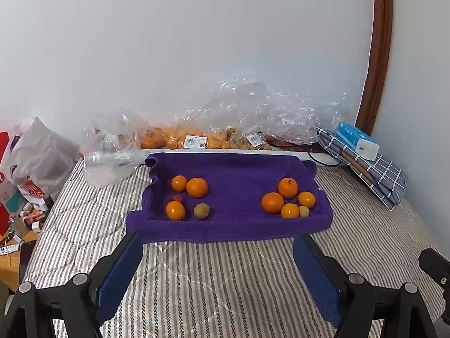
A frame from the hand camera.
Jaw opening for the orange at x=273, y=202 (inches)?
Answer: about 1.6in
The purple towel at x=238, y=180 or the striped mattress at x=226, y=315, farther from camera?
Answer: the purple towel
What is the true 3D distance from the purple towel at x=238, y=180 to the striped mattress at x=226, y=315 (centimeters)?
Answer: about 28.5cm
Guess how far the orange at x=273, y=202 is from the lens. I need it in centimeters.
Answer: about 37.7cm
